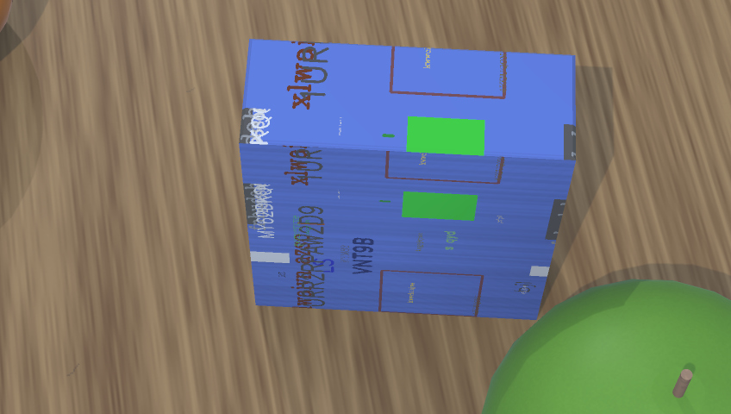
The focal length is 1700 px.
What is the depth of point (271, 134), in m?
0.384
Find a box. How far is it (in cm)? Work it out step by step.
Position in the image: (405, 176)
Edges: (242, 171), (568, 188)
Apparent size = √((568 - 242)² + (188 - 171)²) = 326 px
Real size ≈ 7.5 cm
Distance from the camera = focal length × real size / apparent size = 1700 × 7.5 / 326 = 39.1 cm
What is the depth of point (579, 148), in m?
0.486
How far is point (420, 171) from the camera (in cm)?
39.0
